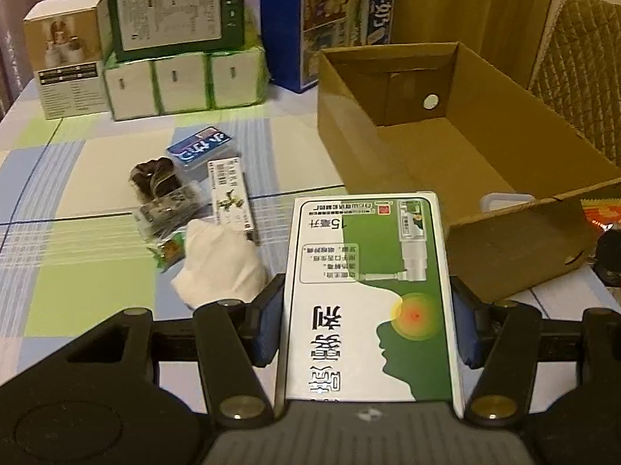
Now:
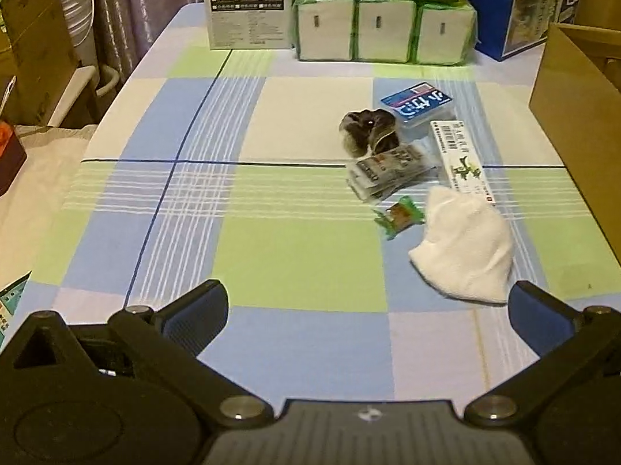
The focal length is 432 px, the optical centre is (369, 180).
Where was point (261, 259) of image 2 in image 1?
[64, 298]
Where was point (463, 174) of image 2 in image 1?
[226, 207]
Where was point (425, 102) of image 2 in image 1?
[205, 145]
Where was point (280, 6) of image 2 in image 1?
[95, 73]
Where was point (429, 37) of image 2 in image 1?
[222, 82]
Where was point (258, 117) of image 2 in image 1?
[74, 177]
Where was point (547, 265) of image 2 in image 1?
hidden
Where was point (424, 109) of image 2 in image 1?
[203, 151]
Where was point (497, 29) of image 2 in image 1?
[293, 63]
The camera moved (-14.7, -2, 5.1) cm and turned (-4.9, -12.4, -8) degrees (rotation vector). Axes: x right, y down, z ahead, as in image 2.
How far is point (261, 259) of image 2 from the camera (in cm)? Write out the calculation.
In image 1: (64, 298)
Lens distortion: too large to triangulate
Depth ≈ 36.6 cm
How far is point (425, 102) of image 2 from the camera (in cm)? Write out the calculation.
In image 1: (205, 145)
Lens distortion: too large to triangulate
Depth ≈ 49.6 cm
